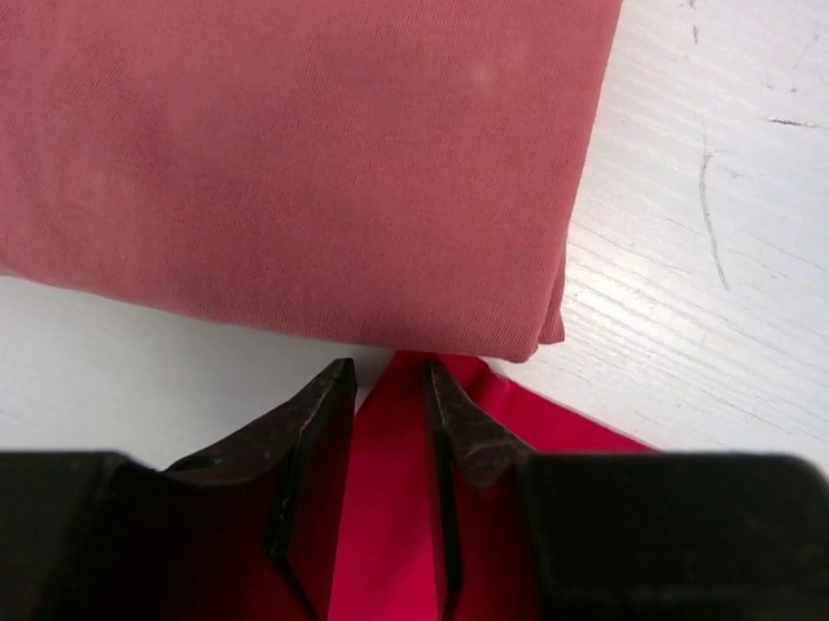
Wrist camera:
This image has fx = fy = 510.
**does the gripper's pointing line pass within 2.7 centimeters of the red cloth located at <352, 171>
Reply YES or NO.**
NO

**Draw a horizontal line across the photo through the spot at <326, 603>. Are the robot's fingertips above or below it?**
above

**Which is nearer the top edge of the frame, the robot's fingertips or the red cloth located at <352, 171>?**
the red cloth located at <352, 171>

